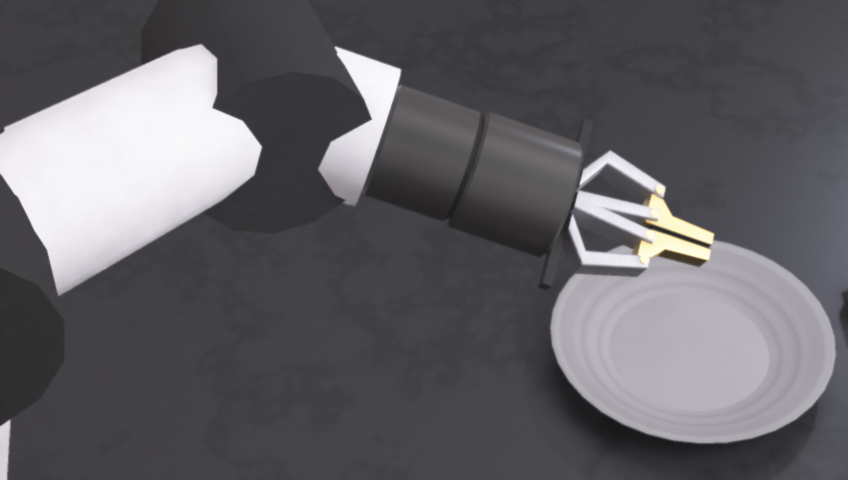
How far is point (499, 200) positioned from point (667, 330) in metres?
0.369

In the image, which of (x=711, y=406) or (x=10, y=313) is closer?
(x=10, y=313)

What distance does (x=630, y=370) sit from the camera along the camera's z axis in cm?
100.8

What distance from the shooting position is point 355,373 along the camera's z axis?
1.022 meters

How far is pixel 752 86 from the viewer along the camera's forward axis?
4.145ft

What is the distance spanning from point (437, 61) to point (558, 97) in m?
0.130

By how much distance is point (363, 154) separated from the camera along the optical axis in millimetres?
696

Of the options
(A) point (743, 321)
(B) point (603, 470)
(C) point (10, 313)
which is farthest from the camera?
(A) point (743, 321)

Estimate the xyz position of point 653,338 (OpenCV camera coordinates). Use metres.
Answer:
(0.175, 0.075, 1.030)

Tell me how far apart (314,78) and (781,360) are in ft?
1.630

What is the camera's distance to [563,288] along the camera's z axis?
41.17 inches

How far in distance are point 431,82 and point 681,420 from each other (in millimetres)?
463

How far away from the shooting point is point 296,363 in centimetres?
103.2

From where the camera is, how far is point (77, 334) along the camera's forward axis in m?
1.063

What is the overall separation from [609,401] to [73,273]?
0.481 meters

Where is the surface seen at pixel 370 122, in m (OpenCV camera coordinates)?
(-0.028, -0.061, 0.694)

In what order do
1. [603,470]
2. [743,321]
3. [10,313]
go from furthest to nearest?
1. [743,321]
2. [603,470]
3. [10,313]

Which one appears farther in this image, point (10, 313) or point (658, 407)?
point (658, 407)

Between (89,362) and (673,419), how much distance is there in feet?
1.459

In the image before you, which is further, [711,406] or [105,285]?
[105,285]

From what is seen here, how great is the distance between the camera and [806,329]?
3.326 ft

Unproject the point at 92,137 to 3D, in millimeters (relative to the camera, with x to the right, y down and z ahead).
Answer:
(-149, -46, 607)

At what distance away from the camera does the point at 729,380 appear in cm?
99.7
